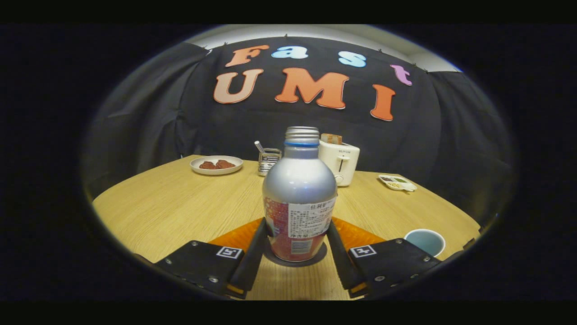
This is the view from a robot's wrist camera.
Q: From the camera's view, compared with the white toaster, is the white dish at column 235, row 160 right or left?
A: left
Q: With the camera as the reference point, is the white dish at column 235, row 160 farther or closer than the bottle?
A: farther
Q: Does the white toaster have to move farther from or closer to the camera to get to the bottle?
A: closer
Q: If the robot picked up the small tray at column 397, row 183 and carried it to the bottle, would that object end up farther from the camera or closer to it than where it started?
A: closer
